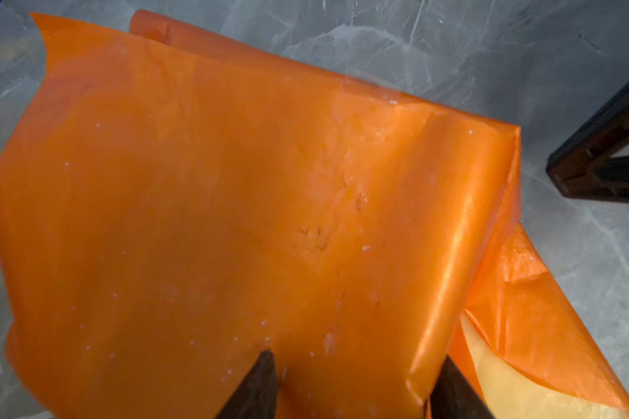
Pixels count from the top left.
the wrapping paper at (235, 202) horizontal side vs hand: Left.
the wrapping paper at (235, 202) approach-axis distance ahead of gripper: 3.2 cm.
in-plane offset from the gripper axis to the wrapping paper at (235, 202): Left 4.2 cm and up 3.8 cm.
